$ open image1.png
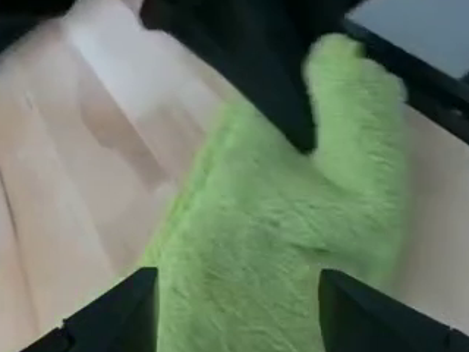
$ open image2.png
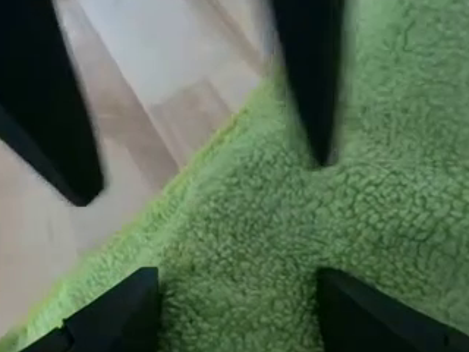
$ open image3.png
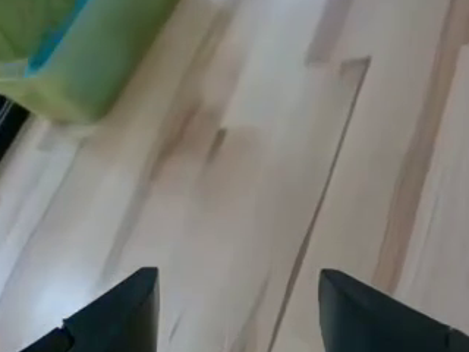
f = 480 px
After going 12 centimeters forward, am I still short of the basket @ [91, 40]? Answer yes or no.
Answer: Yes
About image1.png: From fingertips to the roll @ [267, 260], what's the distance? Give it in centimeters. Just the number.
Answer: 3.5
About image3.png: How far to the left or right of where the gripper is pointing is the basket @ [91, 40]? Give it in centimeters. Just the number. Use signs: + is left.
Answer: 9.1
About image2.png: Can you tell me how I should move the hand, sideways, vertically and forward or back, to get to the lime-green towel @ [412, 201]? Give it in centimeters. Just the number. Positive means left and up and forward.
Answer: (-3.9, 1.9, 0.6)
